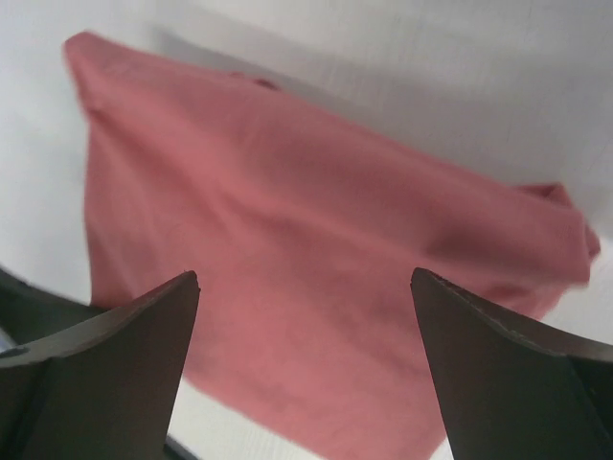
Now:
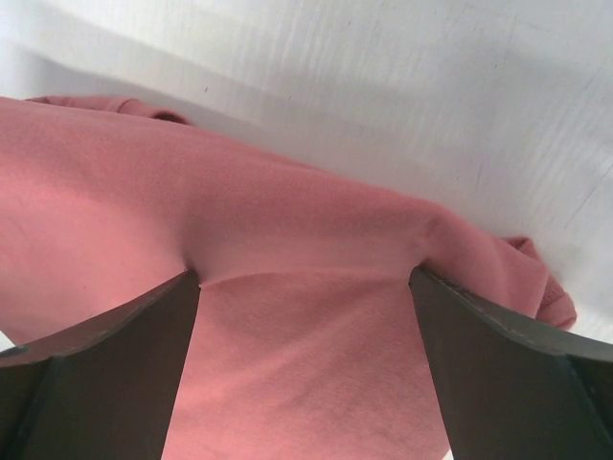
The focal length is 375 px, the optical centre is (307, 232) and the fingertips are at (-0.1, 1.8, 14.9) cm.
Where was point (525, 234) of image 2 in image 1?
[556, 179]
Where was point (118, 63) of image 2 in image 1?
[231, 42]
